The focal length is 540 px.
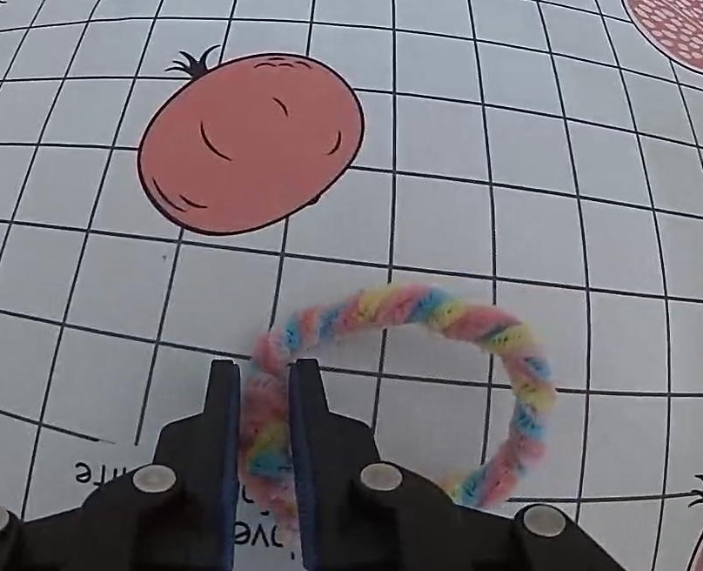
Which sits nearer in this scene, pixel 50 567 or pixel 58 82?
pixel 50 567

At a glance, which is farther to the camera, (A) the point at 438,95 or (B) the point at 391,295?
(A) the point at 438,95

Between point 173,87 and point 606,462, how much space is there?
0.174 metres

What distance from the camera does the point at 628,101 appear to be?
0.167 metres

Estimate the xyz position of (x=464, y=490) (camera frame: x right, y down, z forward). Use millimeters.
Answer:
(29, 51, 125)

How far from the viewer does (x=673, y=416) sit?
0.133m

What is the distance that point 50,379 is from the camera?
0.128m

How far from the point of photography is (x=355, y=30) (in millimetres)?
170

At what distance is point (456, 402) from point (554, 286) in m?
0.043

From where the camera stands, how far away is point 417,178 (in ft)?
0.499

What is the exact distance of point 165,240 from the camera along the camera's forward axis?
5.61 inches

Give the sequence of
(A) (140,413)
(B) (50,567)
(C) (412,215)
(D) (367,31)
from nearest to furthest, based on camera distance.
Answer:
(B) (50,567)
(A) (140,413)
(C) (412,215)
(D) (367,31)

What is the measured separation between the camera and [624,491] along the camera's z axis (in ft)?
0.414

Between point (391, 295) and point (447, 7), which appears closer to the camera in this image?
point (391, 295)

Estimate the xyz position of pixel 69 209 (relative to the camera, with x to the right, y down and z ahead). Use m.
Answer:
(-0.085, -0.022, 0.144)

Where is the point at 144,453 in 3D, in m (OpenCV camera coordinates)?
(-0.051, 0.044, 0.124)

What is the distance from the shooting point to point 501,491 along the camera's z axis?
0.124m

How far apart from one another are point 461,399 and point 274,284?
0.057 meters

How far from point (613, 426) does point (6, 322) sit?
0.175 meters

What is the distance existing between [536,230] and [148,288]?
111 mm

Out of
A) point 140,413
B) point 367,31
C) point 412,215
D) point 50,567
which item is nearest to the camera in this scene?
point 50,567

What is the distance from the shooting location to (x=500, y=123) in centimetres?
16.0

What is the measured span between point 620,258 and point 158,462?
13.6 centimetres
